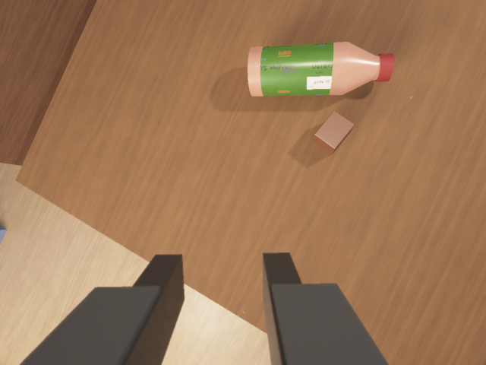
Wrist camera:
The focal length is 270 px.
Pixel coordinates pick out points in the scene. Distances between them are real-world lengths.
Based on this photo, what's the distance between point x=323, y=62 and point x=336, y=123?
Approximately 3 in
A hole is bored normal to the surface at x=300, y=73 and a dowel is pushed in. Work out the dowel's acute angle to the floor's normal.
Approximately 32°
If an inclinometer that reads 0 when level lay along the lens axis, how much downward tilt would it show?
Approximately 77°
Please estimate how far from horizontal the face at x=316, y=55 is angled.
Approximately 5°
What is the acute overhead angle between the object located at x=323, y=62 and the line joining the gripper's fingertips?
Approximately 5°
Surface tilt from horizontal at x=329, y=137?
Approximately 0°
